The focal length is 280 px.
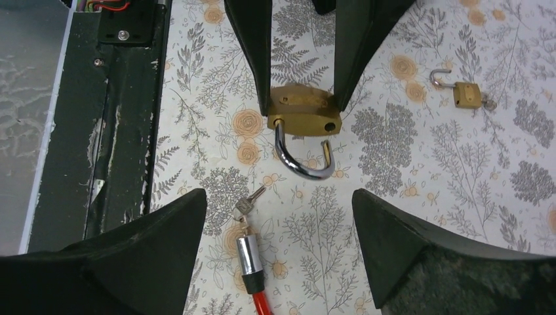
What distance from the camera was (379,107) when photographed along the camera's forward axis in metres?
0.387

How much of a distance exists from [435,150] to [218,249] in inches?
12.01

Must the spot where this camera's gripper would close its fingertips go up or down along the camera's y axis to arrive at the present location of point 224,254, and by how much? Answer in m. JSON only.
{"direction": "down", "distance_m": 0.090}

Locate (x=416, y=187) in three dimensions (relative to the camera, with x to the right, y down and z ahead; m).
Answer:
(0.173, 0.034, 0.362)

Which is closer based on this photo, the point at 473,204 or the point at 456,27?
the point at 473,204

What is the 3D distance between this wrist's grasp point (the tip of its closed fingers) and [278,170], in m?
0.206

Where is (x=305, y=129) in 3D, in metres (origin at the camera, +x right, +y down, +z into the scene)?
(0.016, -0.020, 0.184)

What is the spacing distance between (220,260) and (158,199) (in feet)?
0.340

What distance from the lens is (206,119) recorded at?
0.367m

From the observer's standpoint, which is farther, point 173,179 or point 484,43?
point 484,43

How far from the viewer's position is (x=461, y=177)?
369mm

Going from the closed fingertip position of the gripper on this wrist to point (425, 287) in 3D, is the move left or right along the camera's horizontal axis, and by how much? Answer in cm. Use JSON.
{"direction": "right", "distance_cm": 3.9}

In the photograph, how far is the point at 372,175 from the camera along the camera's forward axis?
1.187 ft

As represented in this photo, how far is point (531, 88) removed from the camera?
1.350 feet

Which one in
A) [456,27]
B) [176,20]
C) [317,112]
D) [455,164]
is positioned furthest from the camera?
[456,27]

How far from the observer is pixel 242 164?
0.355 m

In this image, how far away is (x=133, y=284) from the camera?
7.7 centimetres

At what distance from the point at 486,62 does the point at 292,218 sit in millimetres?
372

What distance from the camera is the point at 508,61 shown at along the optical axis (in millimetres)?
421

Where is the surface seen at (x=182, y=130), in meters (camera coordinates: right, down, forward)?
(-0.125, -0.038, 0.361)

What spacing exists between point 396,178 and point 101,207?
1.183ft

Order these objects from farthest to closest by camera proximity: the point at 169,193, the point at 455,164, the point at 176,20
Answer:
1. the point at 176,20
2. the point at 455,164
3. the point at 169,193

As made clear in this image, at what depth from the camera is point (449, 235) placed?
0.283 ft

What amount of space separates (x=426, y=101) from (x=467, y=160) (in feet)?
0.315

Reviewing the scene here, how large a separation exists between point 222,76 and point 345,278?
29.9 centimetres

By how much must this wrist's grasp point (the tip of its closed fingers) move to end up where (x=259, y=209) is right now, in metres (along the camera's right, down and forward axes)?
(-0.025, 0.041, 0.193)

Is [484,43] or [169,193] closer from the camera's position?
[169,193]
